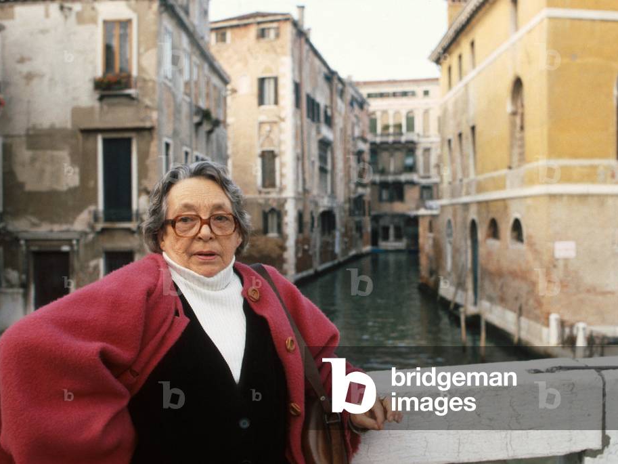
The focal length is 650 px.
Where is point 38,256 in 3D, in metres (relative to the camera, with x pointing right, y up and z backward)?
(-5.89, -0.53, -14.17)

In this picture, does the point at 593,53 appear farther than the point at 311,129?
No

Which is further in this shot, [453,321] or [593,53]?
[453,321]

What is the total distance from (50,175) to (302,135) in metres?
14.4

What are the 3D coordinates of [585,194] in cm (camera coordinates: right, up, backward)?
(522, 70, -1226)

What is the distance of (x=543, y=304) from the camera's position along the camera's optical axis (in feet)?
41.1

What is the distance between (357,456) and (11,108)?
14178 millimetres

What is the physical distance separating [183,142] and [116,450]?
14.8 m

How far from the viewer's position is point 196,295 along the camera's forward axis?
5.94 ft

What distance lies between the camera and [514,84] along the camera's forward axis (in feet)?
46.9

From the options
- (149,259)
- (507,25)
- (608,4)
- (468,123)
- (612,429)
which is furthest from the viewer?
(468,123)

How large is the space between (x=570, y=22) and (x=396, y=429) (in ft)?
39.2

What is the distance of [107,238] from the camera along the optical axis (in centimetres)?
1381

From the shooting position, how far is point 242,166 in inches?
1011

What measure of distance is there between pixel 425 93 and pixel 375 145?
5.67 m

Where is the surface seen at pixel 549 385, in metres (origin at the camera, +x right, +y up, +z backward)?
(0.80, -0.51, -2.15)

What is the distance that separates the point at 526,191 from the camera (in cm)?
1328

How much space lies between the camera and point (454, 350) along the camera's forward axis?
1503cm

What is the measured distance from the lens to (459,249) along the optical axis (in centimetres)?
1943

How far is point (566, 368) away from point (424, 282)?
76.6 ft

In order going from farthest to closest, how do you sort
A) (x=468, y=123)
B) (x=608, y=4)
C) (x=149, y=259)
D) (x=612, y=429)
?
1. (x=468, y=123)
2. (x=608, y=4)
3. (x=612, y=429)
4. (x=149, y=259)

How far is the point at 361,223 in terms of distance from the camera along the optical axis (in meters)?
46.2
